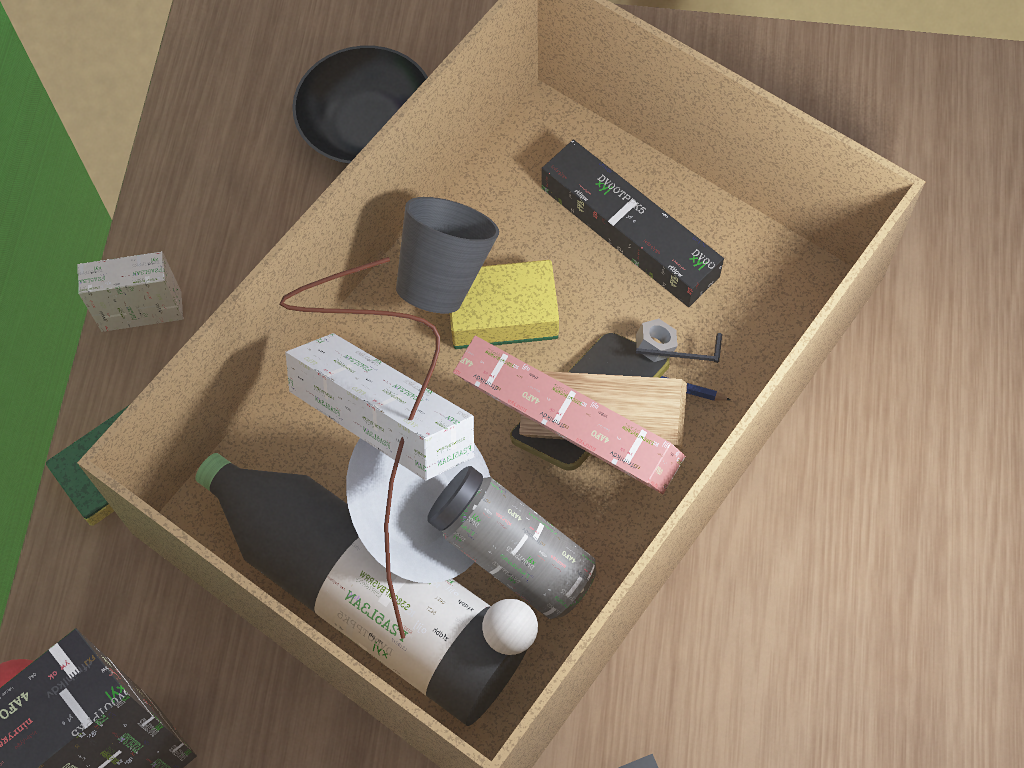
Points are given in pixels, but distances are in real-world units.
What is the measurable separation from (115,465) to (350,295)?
0.301 meters

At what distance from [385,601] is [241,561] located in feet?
0.564

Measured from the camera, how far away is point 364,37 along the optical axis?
1.524 metres

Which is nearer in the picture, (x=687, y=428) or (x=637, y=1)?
(x=687, y=428)

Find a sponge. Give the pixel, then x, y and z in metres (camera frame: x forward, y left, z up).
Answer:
(508, 306), at (1.346, 0.003, 0.070)

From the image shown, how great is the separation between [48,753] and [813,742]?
23.62 inches

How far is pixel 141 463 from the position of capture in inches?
48.47

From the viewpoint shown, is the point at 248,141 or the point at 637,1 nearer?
the point at 248,141

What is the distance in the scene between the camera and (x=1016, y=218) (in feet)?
4.668

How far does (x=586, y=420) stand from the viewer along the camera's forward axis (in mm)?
1188

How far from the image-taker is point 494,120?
1.460 meters

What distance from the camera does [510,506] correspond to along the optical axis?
3.911ft

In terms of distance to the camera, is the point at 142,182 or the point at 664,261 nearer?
the point at 664,261

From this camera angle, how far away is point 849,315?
1329 millimetres

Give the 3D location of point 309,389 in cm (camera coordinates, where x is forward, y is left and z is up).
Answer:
(121.6, 16.4, -0.4)

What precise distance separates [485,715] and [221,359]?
0.367 metres

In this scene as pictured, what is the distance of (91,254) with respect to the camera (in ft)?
6.754

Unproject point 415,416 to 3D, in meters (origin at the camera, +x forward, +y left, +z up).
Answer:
(1.135, 0.073, -0.025)
